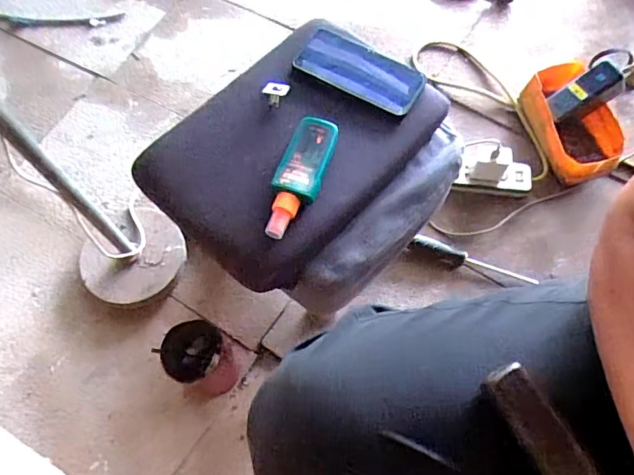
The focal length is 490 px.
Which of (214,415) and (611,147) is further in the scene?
(611,147)

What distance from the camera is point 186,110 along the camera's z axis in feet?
3.098

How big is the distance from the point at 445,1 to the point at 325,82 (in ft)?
1.969

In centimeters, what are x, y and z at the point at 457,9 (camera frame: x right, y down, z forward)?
(30.2, -49.2, 105.2)

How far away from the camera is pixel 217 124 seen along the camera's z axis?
1.907ft

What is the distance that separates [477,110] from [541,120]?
11.6cm

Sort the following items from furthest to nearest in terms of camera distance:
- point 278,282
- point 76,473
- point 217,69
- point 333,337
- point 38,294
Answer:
point 217,69
point 38,294
point 76,473
point 278,282
point 333,337

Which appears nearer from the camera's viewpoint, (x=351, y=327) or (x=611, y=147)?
(x=351, y=327)

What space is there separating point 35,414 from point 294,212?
0.528 m

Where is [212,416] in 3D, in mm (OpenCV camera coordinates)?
(-157, 267, 728)

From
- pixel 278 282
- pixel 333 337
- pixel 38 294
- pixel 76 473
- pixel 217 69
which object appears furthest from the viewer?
pixel 217 69

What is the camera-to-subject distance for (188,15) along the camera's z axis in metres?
1.050

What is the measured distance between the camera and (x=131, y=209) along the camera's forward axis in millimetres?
832

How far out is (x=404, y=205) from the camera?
23.45 inches

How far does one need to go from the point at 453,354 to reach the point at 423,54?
78.6 centimetres

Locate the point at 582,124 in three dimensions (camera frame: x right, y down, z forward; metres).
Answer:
(0.470, -0.199, 0.862)

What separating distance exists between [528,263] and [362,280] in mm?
380

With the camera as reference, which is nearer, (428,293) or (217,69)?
(428,293)

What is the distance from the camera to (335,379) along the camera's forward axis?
329 millimetres

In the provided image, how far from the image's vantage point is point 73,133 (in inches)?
36.17

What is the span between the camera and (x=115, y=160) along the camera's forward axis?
90.1cm

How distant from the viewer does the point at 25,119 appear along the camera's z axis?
0.951 metres

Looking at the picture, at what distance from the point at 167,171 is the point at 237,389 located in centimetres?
35.9
